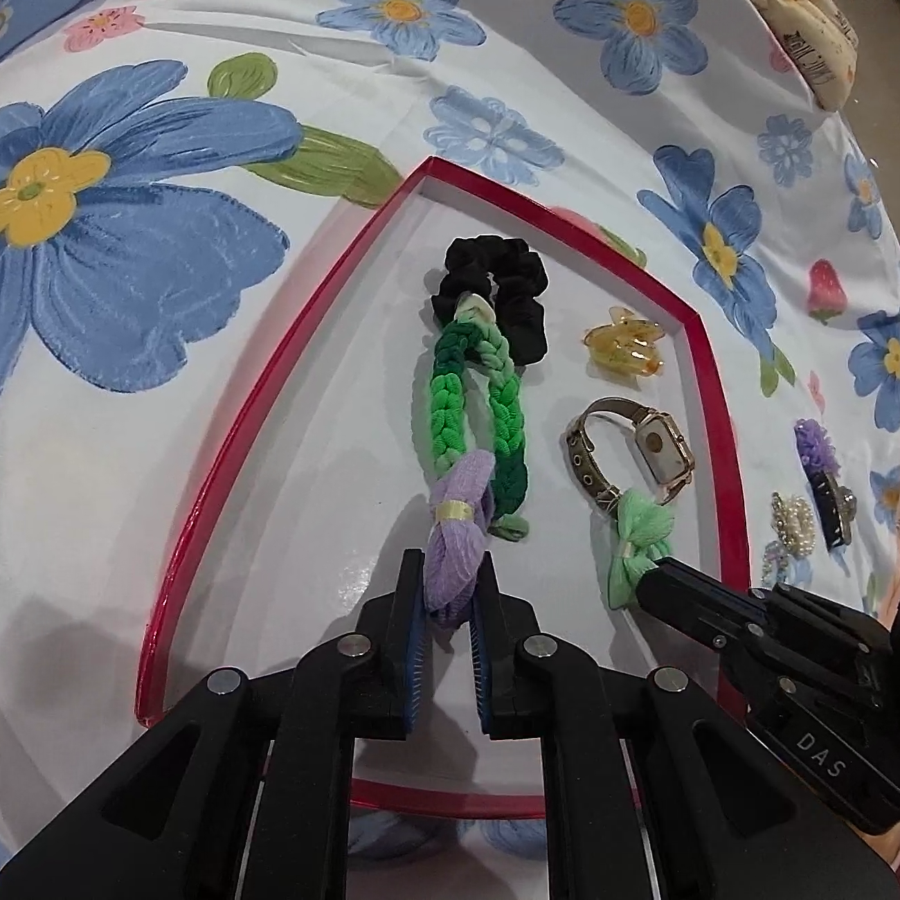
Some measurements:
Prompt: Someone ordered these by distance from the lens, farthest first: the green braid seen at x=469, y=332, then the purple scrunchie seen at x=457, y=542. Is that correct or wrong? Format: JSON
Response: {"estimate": "correct"}

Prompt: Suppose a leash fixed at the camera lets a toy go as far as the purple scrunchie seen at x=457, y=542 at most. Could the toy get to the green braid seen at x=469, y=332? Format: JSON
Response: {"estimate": "no"}

